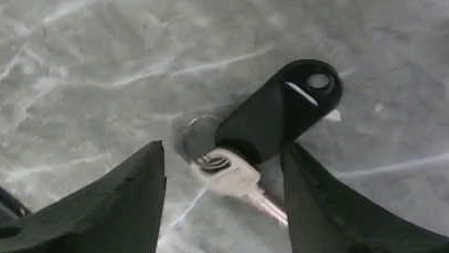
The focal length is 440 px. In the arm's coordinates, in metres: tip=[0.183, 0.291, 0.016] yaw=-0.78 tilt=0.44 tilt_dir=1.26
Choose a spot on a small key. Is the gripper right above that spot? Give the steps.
Small key: pixel (221, 169)
Going straight down, the gripper lands at: (222, 151)
Error right in the image ~ 0.000 m
Error up in the image ~ -0.006 m
Image right, in the arm's axes = (cos(yaw), sin(yaw)) = (cos(-0.78), sin(-0.78)) = (0.711, -0.703)
Image up, in the arm's axes = (-sin(yaw), cos(yaw)) = (0.703, 0.711)
Move = error right * image right + error up * image up = 0.000 * (0.711, -0.703) + (-0.006) * (0.703, 0.711) = (-0.004, -0.004) m
Target = tip + move = (0.183, 0.291) + (-0.004, -0.004) = (0.179, 0.287) m
Distance to move = sqrt((-0.004)**2 + (-0.004)**2) = 0.006 m
Lined up (within 0.02 m)? 0.006 < 0.02, so yes
